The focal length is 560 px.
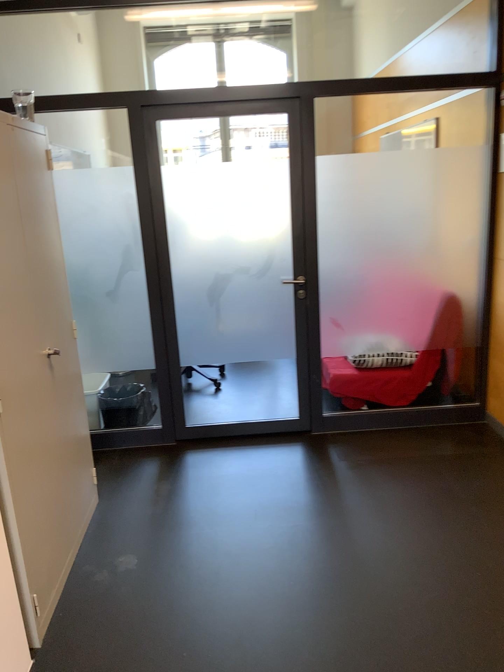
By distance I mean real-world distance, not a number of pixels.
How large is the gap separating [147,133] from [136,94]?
21 cm

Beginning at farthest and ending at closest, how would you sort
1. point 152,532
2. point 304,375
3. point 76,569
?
point 304,375
point 152,532
point 76,569

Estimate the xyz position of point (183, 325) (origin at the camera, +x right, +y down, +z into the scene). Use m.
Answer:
(-0.42, -0.02, 3.52)

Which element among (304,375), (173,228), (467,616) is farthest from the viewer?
(304,375)

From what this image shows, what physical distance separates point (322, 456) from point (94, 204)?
6.63ft

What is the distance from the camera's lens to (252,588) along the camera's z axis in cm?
226

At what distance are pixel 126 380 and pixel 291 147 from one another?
189 centimetres

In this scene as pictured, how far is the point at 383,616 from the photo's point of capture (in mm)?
2074

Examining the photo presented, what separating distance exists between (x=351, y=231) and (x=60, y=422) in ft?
6.58

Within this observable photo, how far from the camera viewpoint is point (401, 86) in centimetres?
321

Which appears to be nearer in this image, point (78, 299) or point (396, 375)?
point (78, 299)

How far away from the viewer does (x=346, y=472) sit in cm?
313

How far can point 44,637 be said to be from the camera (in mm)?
2057

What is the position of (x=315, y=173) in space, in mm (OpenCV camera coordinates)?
(380, -922, 3311)

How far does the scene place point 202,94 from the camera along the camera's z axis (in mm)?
3162

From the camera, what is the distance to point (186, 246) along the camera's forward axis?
3.40 meters

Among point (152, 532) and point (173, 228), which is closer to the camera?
point (152, 532)

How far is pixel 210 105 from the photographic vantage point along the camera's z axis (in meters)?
3.16

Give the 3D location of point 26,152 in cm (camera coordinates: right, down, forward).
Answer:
(-88, -69, 219)

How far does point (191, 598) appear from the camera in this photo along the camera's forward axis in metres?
2.21

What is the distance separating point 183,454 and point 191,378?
480 mm

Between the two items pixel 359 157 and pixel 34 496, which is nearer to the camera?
pixel 34 496

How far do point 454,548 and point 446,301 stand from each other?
164cm
